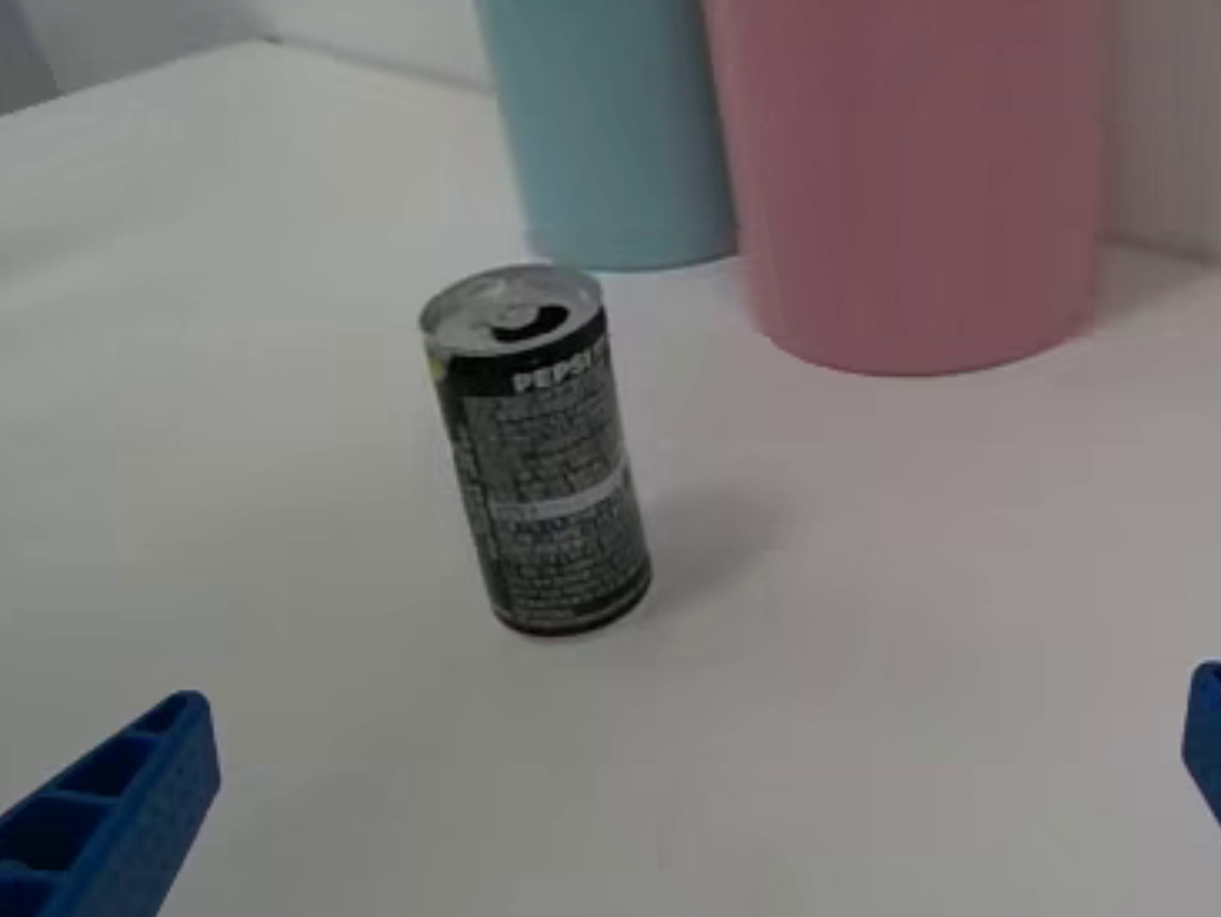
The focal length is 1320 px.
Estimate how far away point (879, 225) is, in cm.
48.3
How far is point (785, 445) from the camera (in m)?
0.478
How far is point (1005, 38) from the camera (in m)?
0.450
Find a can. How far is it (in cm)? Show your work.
Position in the image: (538, 455)
Edge pixels: (502, 267), (576, 636)
Apparent span = sqrt((576 - 502)^2 + (636 - 267)^2) = 376 px
Real span: about 11.3 cm
Depth = focal length * real span / apparent span = 1320 * 11.3 / 376 = 39.7 cm
